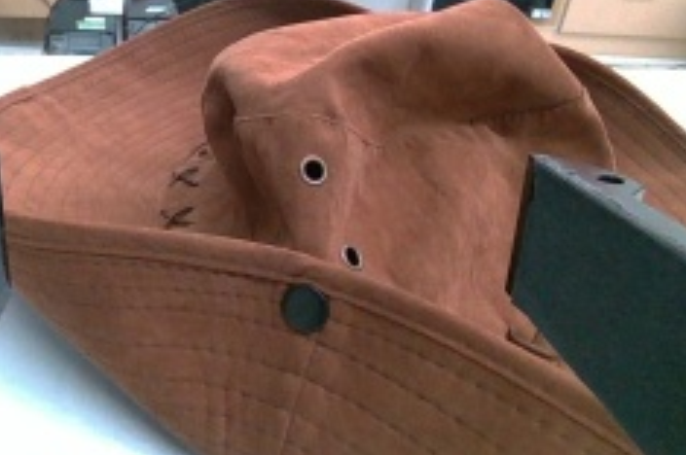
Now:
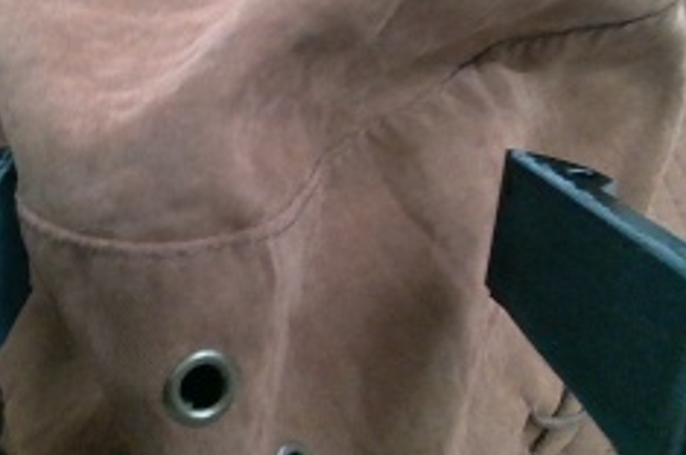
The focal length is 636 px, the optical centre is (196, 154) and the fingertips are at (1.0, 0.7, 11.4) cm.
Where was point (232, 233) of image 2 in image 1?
[331, 118]
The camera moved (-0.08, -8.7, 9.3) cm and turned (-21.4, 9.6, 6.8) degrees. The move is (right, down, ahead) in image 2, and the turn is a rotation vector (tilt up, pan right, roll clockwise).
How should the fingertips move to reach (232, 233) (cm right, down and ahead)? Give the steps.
In image 1: (331, 118)
Lens distortion: small
Without the rotation = (331, 118) rotated by (21.4, -9.6, -6.8) degrees = (209, -145)
Parallax in y = -145 - 233 = -378 px
Pixels from centre = -145 - 154 = -299 px
Depth = (focal length * move down - pixels from centre * move ahead) / parallax = (636 * (-8.7) - (-299) * 9.3) / (-378) = (-5533.2 - (-2780.7)) / (-378) = -2752.5 / (-378) = 7.3 cm
Right of the camera = (x - centre x) * depth / focal length = (232 - 196) * 7.3 / 636 = 0.4 cm
Down from the camera = (y - centre y) * depth / focal length = (233 - 154) * 7.3 / 636 = 0.9 cm
Offset = (right, down, depth) - fingertips = (0.4, 0.9, 7.3) - (1.0, 0.7, 11.4) = (-0.6, 0.2, -4.1) cm
Is that point where the fingertips would close? maybe
